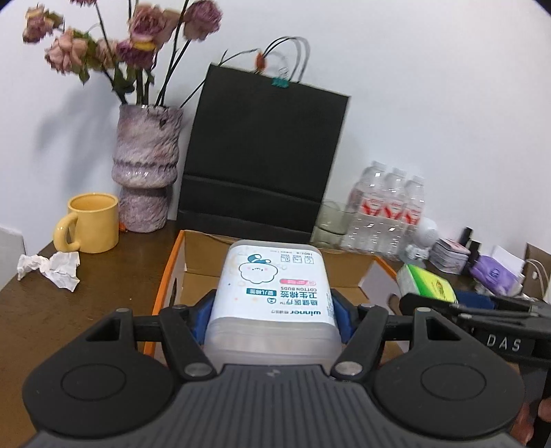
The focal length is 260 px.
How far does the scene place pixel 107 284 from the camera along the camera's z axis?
0.30m

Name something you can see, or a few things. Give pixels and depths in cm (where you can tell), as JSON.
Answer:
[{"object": "black paper bag", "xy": [261, 159], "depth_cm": 42.6}, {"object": "open cardboard box", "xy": [178, 261]}, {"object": "brown table", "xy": [85, 309], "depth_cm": 24.5}, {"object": "crumpled paper", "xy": [52, 268]}, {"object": "white cotton-bud box", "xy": [272, 296], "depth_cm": 12.0}, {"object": "green pack", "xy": [426, 282], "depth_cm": 17.9}]

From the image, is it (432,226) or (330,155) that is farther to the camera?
(432,226)

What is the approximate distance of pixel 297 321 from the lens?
10.9 cm

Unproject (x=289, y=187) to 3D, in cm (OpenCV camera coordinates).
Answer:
(2.7, -7.6, 44.8)

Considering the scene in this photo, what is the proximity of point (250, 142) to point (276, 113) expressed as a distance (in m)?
0.07

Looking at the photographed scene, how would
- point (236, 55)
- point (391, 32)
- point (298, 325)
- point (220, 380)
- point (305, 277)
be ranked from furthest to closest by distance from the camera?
point (391, 32), point (236, 55), point (305, 277), point (298, 325), point (220, 380)

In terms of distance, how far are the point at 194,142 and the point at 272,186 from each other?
0.16 m

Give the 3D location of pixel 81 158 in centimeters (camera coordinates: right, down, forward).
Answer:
(-46.4, -17.5, 47.3)

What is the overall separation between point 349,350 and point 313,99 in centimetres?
42.1

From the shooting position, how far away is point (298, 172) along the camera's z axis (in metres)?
0.44

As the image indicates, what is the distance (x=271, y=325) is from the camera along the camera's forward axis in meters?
0.11

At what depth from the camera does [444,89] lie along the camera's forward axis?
49.1 centimetres

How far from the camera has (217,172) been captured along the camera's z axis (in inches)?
16.68

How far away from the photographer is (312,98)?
1.297 ft

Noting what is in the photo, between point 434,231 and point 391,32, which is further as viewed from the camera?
point 434,231

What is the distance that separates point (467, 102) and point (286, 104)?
56.0cm

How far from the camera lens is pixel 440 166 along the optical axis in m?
0.58
